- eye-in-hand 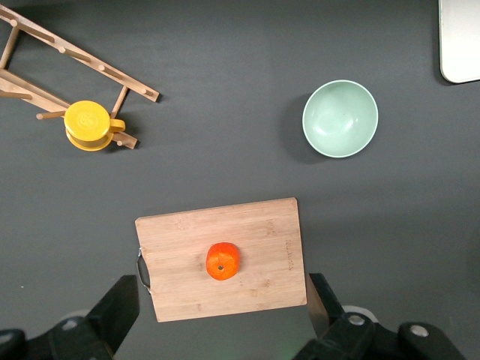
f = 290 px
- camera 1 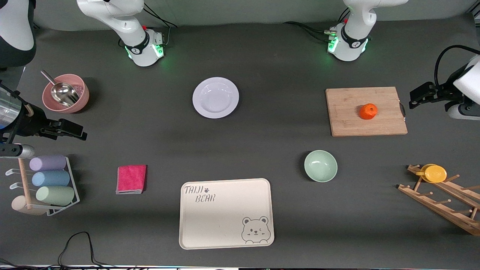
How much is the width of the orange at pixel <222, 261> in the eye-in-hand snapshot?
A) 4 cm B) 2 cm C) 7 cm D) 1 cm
C) 7 cm
